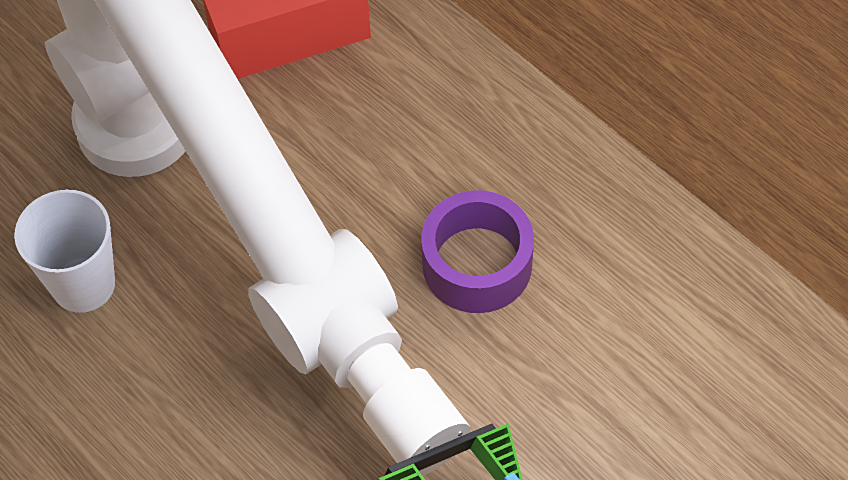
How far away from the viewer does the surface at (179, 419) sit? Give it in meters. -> 1.56 metres or so.
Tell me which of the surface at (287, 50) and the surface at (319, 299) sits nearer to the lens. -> Closer: the surface at (319, 299)
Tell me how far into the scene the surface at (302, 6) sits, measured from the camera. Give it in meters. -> Maybe 1.68 metres.
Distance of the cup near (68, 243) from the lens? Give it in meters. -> The cup near (68, 243) sits about 1.62 metres away.
